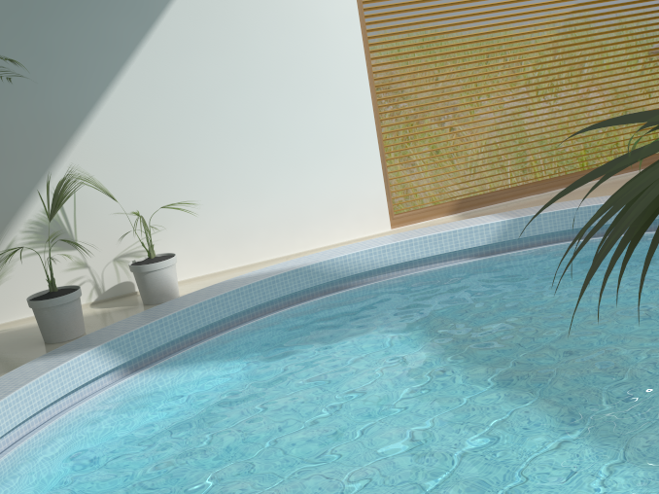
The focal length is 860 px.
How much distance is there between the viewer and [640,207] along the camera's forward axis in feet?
3.39

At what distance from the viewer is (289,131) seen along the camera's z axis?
827 cm

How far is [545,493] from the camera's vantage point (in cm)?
386

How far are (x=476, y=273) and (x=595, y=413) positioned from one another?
320 centimetres

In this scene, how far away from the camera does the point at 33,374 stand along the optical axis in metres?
5.81

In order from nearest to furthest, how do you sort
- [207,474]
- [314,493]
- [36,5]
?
[314,493], [207,474], [36,5]

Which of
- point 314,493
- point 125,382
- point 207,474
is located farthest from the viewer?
point 125,382

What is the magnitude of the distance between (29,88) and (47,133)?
0.40 metres

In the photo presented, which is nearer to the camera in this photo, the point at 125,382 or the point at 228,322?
the point at 125,382

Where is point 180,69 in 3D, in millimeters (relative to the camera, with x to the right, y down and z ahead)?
(-1334, -1586, 7848)

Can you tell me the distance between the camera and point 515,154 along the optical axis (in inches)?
619

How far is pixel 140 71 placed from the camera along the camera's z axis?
305 inches

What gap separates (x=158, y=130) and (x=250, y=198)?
1047 mm

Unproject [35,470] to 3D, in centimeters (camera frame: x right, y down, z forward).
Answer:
(-173, 132, 510)

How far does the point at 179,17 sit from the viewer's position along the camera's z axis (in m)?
7.79

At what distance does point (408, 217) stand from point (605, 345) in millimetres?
3762

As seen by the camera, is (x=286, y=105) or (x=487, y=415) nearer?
(x=487, y=415)

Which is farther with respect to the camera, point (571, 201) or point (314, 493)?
point (571, 201)

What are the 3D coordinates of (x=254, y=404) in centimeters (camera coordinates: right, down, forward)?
(-48, 101, 554)

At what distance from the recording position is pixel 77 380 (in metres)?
6.05

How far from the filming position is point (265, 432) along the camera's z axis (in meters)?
5.07

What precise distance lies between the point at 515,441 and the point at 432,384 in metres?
1.00

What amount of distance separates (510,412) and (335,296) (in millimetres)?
3187
